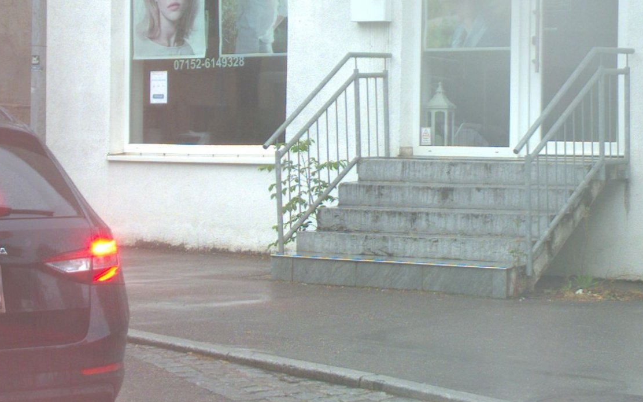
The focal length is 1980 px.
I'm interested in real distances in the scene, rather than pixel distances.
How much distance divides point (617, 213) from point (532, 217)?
3.25ft

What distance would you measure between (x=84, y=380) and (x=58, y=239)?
0.54 m

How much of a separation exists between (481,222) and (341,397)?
16.5ft

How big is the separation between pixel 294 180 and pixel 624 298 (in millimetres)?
3934

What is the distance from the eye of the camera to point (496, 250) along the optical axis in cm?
1453

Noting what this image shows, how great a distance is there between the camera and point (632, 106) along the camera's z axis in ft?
50.8

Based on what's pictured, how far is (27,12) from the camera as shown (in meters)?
22.6

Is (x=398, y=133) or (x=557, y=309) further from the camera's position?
(x=398, y=133)

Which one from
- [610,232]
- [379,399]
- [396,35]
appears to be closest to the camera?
[379,399]

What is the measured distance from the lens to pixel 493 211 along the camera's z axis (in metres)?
15.2

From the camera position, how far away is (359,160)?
16982 mm

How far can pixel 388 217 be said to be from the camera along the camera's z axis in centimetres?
1544

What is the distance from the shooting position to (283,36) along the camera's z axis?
58.7ft

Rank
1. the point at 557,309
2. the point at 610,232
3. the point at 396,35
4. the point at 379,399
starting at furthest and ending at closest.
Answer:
the point at 396,35 > the point at 610,232 > the point at 557,309 > the point at 379,399

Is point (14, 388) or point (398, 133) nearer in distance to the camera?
point (14, 388)

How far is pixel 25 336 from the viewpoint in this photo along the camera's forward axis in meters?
7.35

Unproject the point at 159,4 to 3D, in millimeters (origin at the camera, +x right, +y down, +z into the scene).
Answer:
(-1529, -1851, 18715)

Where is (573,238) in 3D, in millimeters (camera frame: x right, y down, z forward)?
(1853, 271, 14571)

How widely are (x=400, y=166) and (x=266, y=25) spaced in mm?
2517

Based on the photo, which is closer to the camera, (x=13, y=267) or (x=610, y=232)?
(x=13, y=267)

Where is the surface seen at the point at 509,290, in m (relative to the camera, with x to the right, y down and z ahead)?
(1.34, 0.63, 14.09)

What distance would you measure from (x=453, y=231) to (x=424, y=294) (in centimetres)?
80

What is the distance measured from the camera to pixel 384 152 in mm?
16811
